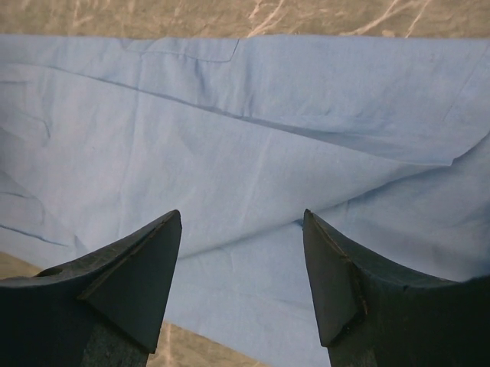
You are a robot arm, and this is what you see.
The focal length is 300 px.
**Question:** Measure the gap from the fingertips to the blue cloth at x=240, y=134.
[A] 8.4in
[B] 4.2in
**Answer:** B

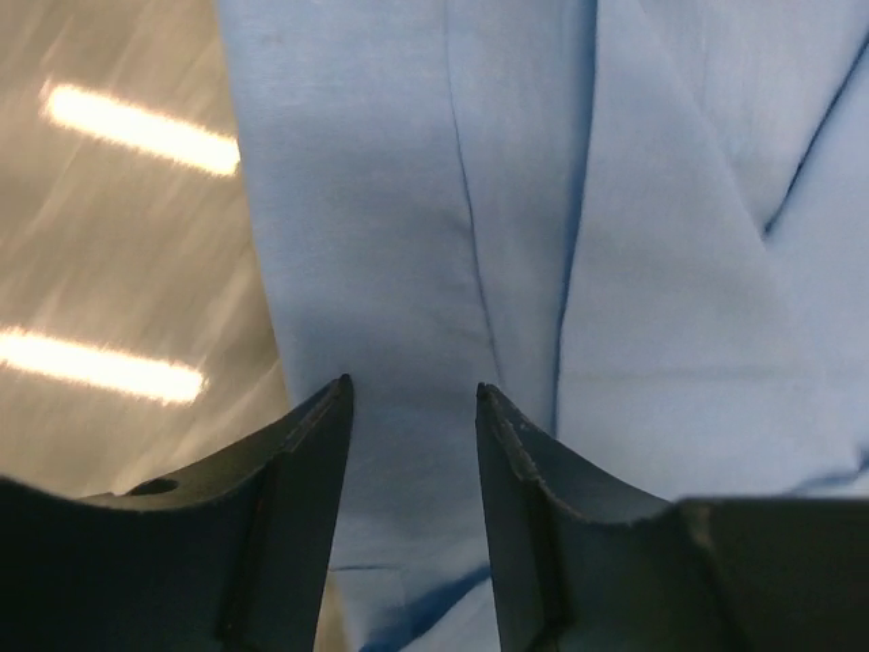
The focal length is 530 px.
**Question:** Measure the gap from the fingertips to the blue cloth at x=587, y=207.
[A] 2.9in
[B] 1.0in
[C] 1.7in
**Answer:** A

